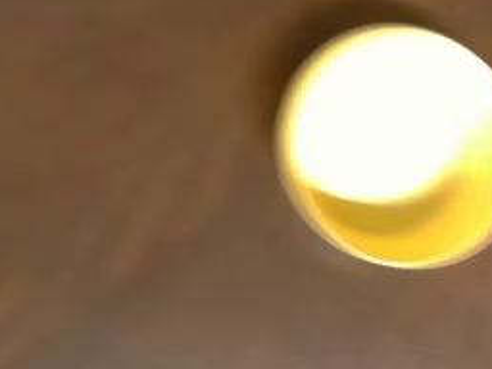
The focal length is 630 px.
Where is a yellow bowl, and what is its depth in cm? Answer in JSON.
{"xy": [400, 129], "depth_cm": 35.5}
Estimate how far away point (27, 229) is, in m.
0.350
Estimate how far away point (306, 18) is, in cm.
36.1
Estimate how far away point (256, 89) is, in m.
0.358
